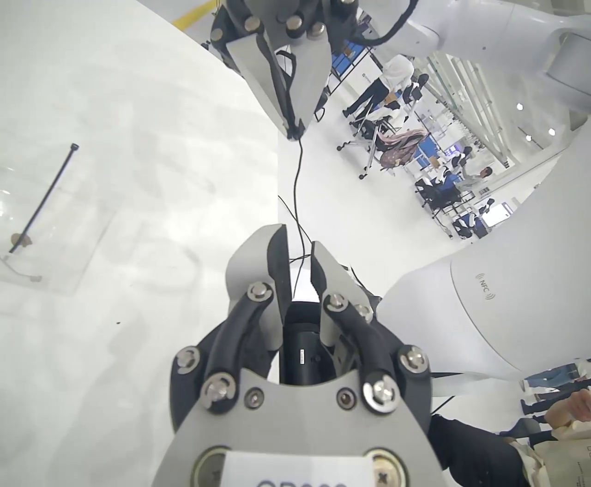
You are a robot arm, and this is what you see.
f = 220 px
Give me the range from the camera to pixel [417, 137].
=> Its depth is about 259 centimetres.
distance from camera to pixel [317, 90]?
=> Roughly 11 centimetres.
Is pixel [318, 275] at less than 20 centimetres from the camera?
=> Yes.
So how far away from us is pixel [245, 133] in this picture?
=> Roughly 42 centimetres from the viewpoint.
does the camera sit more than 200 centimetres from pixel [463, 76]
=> Yes.
